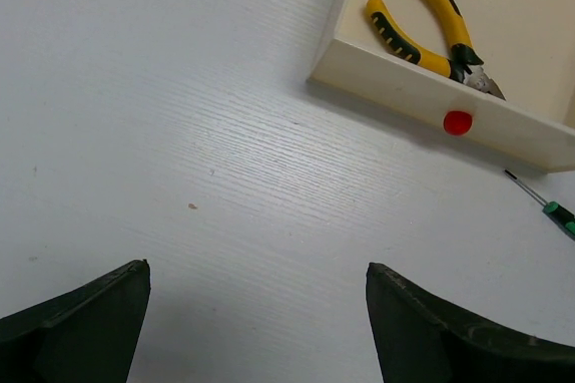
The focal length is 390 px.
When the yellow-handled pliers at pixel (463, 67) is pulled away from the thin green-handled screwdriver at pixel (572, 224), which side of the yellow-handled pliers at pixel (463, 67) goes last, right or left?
Right

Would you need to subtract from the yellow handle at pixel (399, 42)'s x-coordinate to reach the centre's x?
Yes

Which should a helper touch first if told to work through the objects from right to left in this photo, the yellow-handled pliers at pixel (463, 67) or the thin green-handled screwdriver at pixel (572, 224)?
The thin green-handled screwdriver

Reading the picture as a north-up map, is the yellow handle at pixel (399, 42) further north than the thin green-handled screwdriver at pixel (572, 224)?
Yes

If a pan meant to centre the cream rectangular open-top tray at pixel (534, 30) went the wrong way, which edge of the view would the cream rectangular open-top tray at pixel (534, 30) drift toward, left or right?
Right

